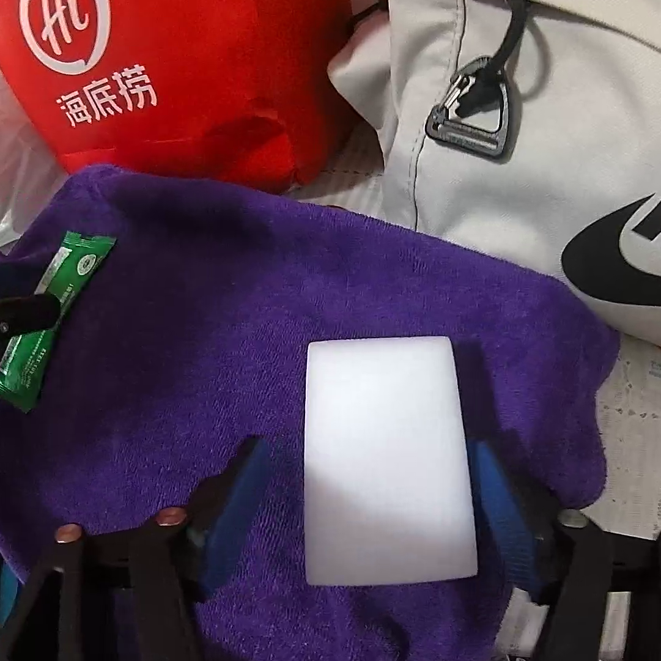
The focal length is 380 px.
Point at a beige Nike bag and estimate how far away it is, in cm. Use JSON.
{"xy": [569, 112], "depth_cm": 9.5}
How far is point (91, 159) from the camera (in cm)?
18.6
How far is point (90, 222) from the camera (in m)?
0.197
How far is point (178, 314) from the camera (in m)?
0.169
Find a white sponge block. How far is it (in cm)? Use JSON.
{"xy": [389, 501], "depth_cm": 10.1}
